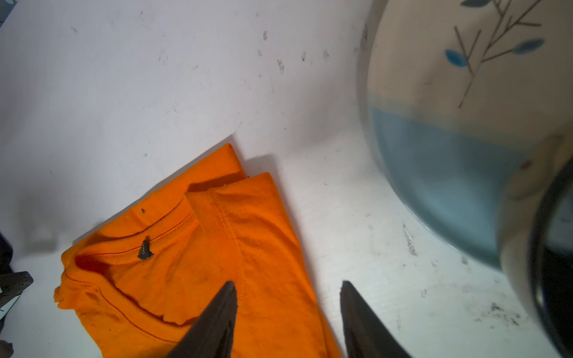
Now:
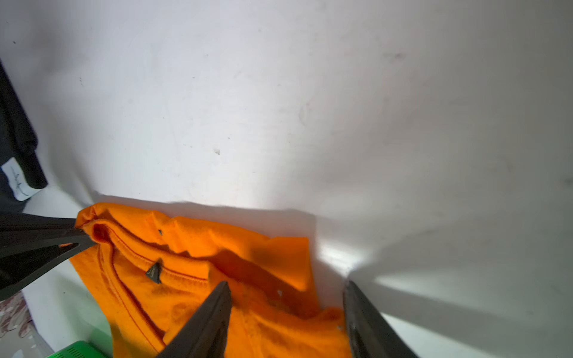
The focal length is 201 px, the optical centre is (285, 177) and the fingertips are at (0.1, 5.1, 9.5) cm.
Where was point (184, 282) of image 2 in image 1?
[169, 235]
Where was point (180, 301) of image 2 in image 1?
[170, 257]
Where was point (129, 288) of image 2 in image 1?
[126, 292]
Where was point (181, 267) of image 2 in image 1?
[163, 227]
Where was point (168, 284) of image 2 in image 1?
[157, 249]
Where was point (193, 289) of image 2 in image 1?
[177, 236]
